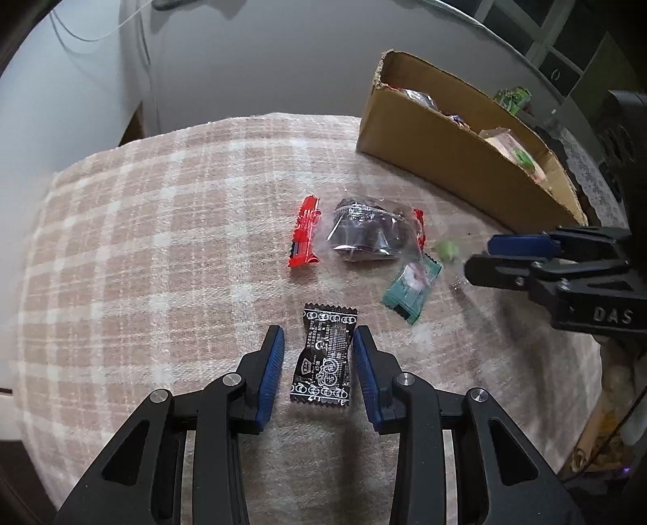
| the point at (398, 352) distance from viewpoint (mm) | 127 |
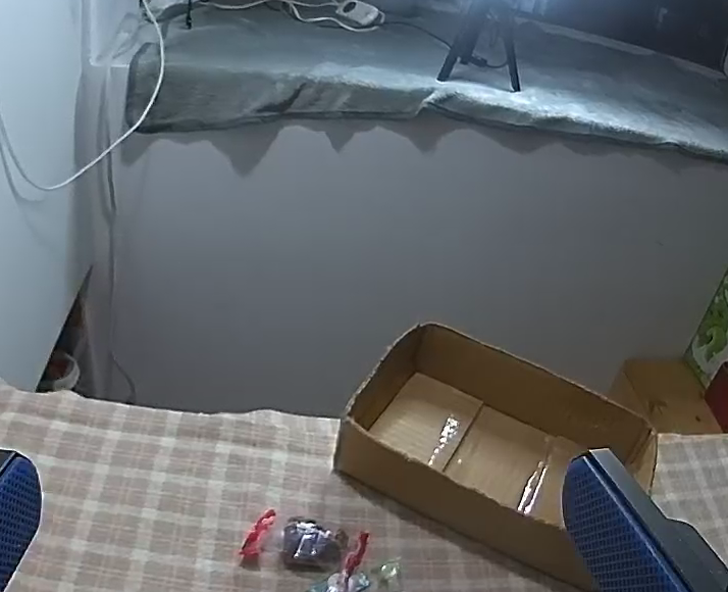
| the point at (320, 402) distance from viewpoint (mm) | 1121 |
